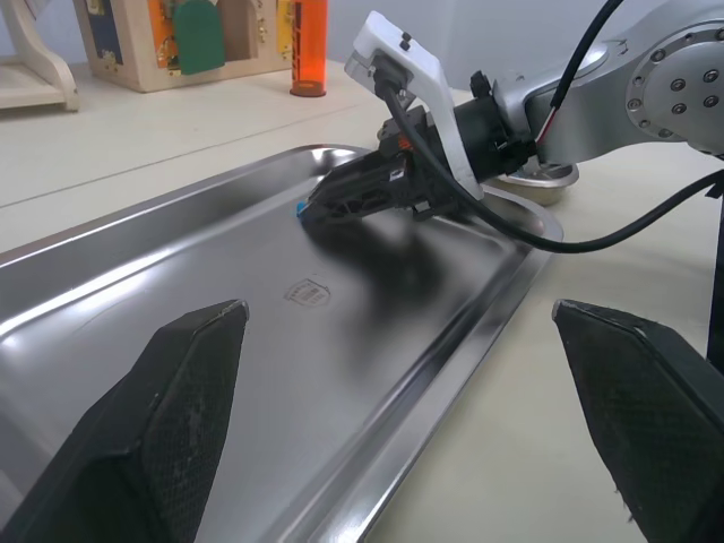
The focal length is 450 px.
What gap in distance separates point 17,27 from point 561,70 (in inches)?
21.34

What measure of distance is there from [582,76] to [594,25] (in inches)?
0.93

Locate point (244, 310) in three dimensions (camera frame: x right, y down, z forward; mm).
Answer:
(-27, 9, 101)

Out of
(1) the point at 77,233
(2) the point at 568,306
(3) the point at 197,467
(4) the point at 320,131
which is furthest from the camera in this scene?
(4) the point at 320,131

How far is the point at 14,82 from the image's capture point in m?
0.456

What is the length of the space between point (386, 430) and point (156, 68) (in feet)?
1.723

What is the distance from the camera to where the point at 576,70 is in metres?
0.211

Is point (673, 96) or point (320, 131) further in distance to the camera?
point (320, 131)

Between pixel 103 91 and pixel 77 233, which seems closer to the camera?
pixel 77 233

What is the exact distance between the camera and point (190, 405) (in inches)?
2.72

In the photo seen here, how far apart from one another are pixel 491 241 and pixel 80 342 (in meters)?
0.242

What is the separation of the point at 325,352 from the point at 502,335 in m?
0.091

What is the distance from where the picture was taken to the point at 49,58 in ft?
1.433

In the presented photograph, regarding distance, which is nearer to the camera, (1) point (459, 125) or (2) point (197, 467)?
(2) point (197, 467)

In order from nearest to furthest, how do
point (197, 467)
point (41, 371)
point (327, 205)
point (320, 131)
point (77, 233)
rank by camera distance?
point (197, 467) → point (41, 371) → point (77, 233) → point (327, 205) → point (320, 131)

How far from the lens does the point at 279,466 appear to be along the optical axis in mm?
157

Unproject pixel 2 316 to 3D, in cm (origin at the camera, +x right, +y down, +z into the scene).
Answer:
(-16.3, 2.0, 19.7)

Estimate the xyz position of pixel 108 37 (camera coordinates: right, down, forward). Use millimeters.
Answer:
(-298, -272, 510)

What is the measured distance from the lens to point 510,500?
0.154m

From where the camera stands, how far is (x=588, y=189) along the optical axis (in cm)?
38.9

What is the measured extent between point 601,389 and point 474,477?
9.3cm

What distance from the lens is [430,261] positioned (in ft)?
0.903

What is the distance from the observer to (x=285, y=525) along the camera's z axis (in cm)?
14.1
